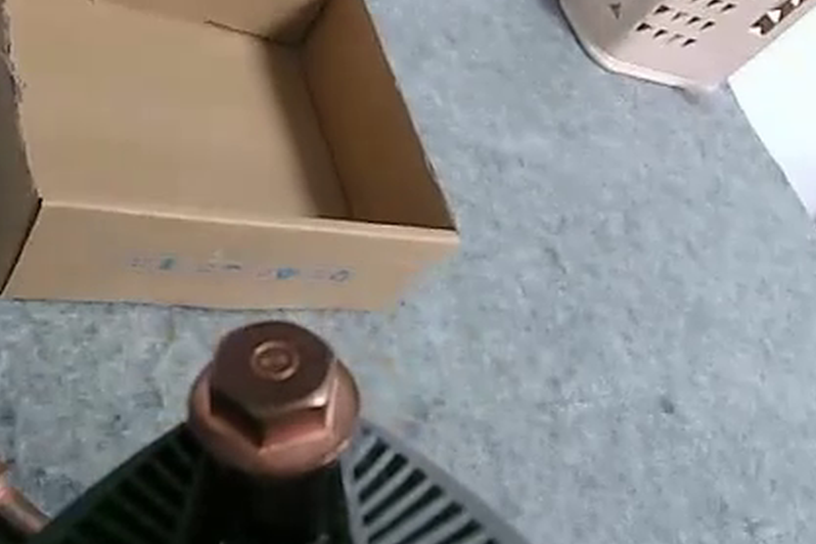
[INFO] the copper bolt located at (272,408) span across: 20mm
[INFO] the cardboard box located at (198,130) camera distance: 349mm
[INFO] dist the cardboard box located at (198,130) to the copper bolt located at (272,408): 258mm
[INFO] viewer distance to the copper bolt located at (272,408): 106mm
